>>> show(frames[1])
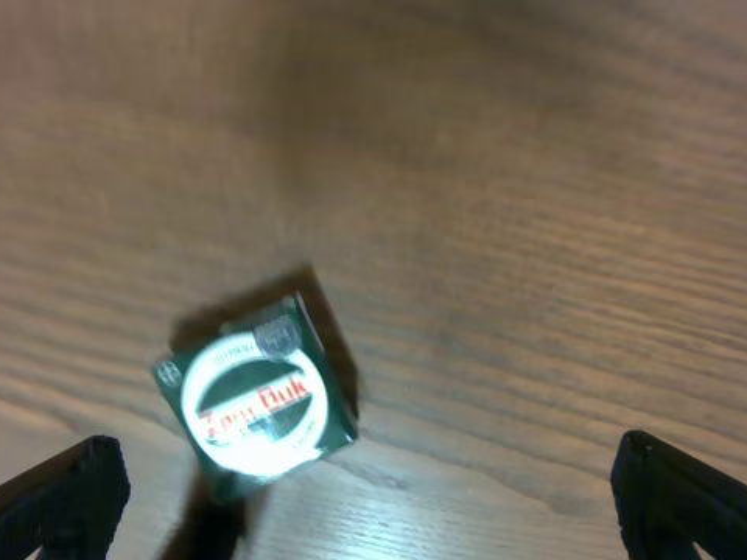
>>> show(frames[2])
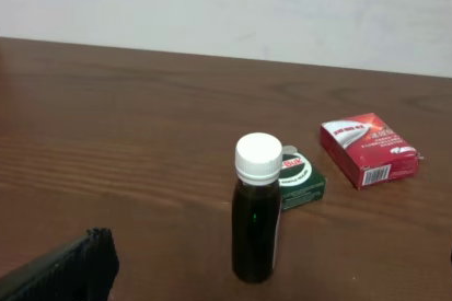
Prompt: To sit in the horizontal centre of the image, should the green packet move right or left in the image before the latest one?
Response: right

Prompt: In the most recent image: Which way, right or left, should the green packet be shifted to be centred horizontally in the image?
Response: left

